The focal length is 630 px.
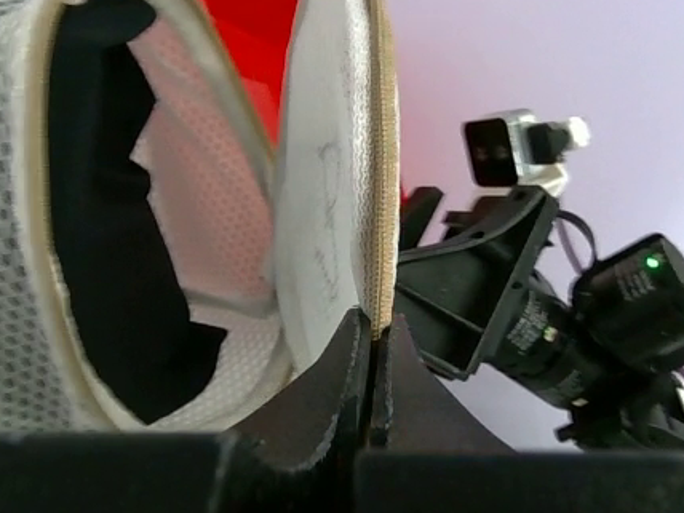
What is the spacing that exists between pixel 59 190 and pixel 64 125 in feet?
0.06

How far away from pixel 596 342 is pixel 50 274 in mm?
283

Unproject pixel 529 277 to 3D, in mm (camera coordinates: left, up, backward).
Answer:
(-102, -11, -331)

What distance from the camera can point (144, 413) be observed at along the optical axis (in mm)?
225

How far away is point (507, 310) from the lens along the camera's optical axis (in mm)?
300

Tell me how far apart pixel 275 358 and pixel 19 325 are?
0.391 feet

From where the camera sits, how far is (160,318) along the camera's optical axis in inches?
9.87

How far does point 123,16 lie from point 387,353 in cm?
15.2

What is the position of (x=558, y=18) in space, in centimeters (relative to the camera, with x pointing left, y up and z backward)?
(-27.3, 30.1, -76.1)

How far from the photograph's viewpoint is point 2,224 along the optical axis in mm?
165

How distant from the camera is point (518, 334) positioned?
1.067ft

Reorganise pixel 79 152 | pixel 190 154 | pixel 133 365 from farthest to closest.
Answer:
pixel 190 154, pixel 133 365, pixel 79 152

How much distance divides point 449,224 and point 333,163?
0.762 feet

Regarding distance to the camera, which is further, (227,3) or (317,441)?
(227,3)

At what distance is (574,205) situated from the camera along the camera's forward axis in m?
0.78

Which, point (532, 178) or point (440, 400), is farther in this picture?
point (532, 178)

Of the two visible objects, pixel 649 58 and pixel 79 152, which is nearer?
pixel 79 152

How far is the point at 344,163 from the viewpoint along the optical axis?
141mm

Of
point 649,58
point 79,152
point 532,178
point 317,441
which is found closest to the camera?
point 317,441

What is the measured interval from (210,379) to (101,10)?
5.86 inches

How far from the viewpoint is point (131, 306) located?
0.735 ft

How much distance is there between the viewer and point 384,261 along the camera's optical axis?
131 millimetres

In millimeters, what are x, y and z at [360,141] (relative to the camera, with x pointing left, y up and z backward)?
(-4, 25, -135)
